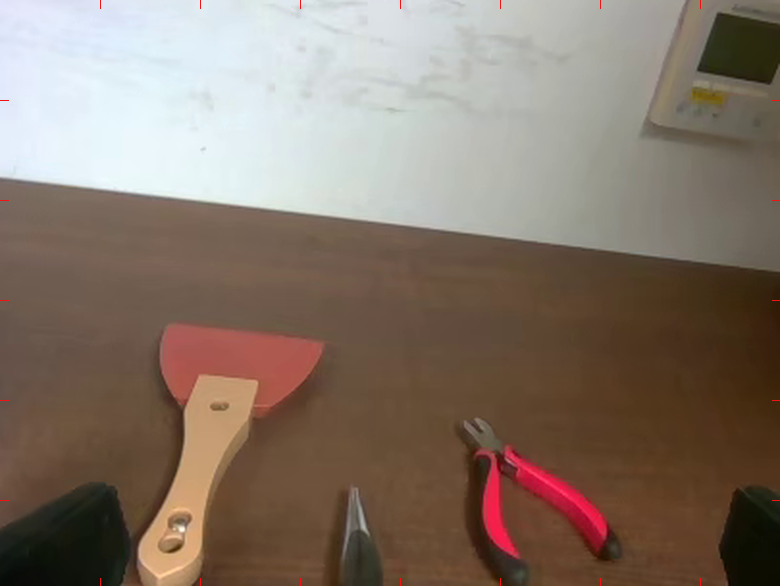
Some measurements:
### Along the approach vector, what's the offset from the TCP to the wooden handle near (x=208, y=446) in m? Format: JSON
{"estimate_m": 0.179}

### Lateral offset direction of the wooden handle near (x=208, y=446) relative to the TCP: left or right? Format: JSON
{"estimate": "left"}

